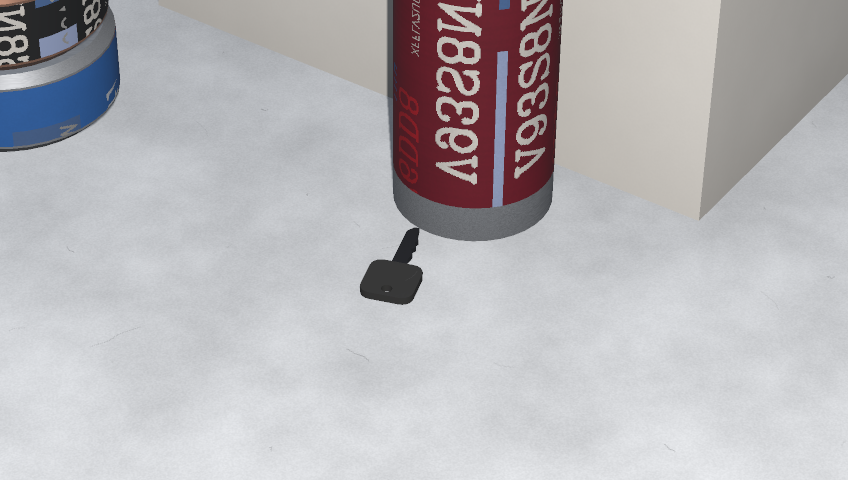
Estimate the real-world distance between the key at x=394, y=274 and point x=647, y=189.
10.6 centimetres
Tell me the distance from the viewpoint to the key at x=394, y=274.
It's about 83.1 centimetres away.
Of point x=616, y=185 and point x=57, y=445, which one is farther from the camera?
Point x=616, y=185 is deeper.
i need the depth for point x=184, y=323
81.3 centimetres from the camera.
How far from the camera would you say point x=695, y=381 is?
Its depth is about 79.1 centimetres.
